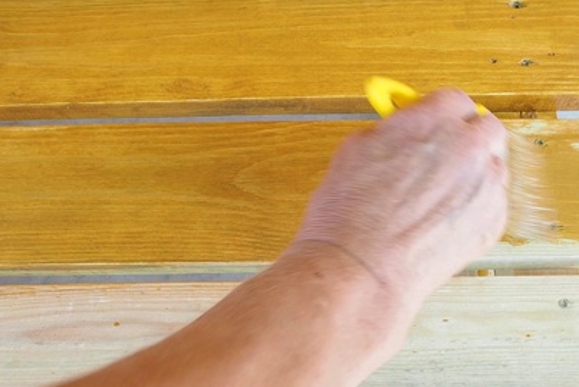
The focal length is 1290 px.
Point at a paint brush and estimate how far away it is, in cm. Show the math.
Pixel: (519, 166)
Opposite edges: (371, 76), (555, 223)
Apparent size = √((555 - 371)² + (223 - 76)²) = 236 px
Physical size ≈ 16.0 cm
Depth = focal length × physical size / apparent size = 1290 × 16.0 / 236 = 87.5 cm
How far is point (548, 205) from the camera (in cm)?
91.8
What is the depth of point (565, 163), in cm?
94.3
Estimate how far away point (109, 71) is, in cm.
100.1
